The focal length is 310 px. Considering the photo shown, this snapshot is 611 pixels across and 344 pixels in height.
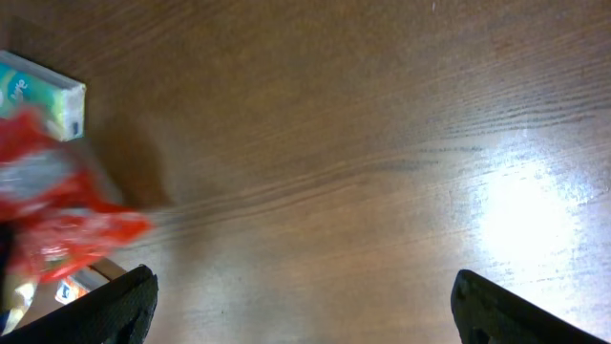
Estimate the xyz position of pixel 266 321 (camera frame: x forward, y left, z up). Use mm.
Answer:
(370, 43, -181)

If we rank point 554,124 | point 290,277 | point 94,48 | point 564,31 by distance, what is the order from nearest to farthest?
point 564,31, point 554,124, point 94,48, point 290,277

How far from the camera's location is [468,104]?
0.777 feet

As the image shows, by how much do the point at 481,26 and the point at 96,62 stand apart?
307 millimetres

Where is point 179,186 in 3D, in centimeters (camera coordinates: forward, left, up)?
(30.7, 12.2, -1.6)

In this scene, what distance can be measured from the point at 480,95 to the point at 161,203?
30.7cm

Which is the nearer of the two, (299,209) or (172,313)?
(299,209)

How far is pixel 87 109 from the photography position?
0.286 metres

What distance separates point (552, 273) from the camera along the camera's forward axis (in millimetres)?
288

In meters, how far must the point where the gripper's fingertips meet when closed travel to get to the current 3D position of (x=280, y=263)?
0.244

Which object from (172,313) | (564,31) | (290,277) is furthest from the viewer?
(172,313)

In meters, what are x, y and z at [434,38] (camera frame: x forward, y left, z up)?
(0.222, -0.095, 0.095)

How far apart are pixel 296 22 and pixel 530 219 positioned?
0.258 m

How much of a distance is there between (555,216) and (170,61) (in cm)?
35.2

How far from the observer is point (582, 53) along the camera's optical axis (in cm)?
21.3

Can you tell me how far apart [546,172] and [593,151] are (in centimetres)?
3.4

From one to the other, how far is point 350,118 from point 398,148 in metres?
0.047

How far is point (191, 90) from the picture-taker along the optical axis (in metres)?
0.264

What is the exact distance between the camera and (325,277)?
0.329 m

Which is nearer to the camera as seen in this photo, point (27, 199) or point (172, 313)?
point (27, 199)

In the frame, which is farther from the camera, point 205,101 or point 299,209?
point 299,209

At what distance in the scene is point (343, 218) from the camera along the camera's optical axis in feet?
0.967

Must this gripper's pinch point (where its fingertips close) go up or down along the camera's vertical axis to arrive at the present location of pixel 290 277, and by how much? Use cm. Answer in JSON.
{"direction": "down", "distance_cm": 8.1}

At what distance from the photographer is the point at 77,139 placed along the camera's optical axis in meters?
0.301

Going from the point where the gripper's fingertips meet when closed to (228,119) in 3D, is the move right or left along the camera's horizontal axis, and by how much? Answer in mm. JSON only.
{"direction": "left", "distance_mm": 64}

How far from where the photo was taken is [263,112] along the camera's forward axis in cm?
26.3

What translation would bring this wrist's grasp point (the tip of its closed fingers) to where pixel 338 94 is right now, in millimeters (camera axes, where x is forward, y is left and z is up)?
(153, -29, 96)
